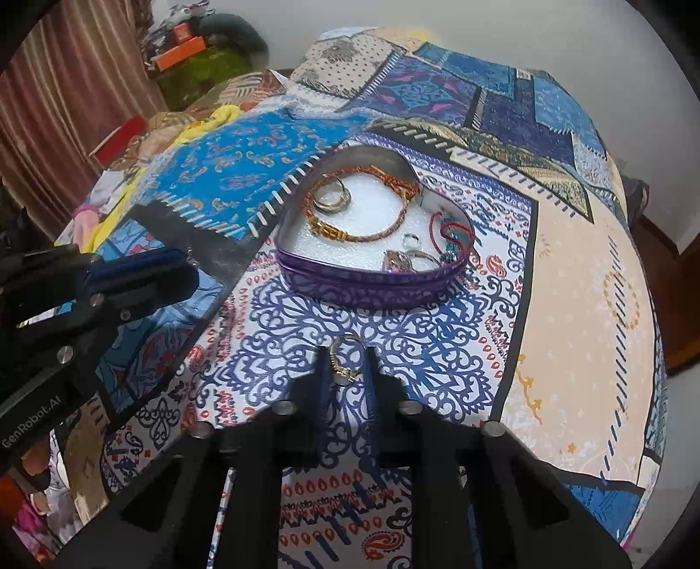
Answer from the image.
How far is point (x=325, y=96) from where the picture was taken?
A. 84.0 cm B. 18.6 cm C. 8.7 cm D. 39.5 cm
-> D
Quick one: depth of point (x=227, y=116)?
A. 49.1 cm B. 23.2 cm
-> A
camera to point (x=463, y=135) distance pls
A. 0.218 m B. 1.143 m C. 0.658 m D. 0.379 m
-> A
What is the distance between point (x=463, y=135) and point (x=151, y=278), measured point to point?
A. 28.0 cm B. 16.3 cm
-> A
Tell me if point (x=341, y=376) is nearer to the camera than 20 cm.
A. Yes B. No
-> A
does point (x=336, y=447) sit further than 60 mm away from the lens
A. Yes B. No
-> A
